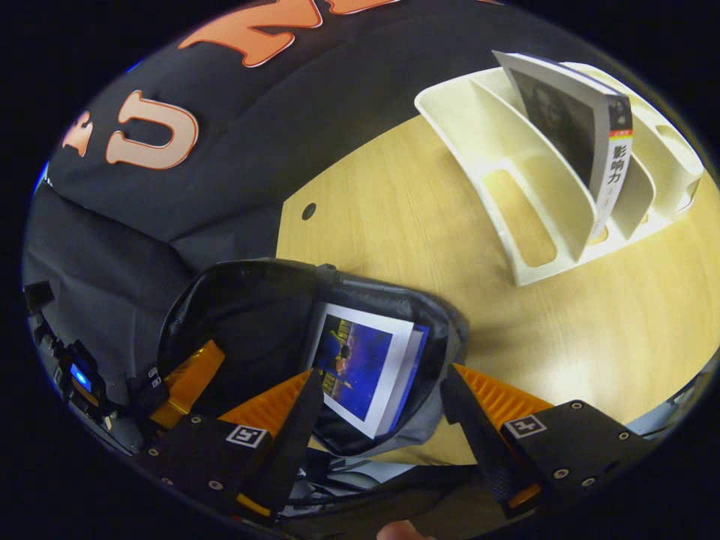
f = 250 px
The range from the camera to the point at 387,269 is 40.1 centimeters.
The vector from the point at 264,206 to the point at 418,453 has a length of 79.5 centimeters.
Relative to the camera, the point at 264,206 sits at a depth of 69.8 centimeters.
In camera coordinates, the point at 327,190 has a depth of 61.6 centimeters.
Between the point at 207,313 and the point at 394,121, the nearer to the camera turns out to be the point at 207,313.
The camera sees the point at 436,240 at a depth of 35.7 centimeters.
In camera coordinates, the point at 418,453 has a depth of 24.4 centimeters.
Straight-line distance, the point at 327,190 to the point at 207,313: 48.7 centimeters.
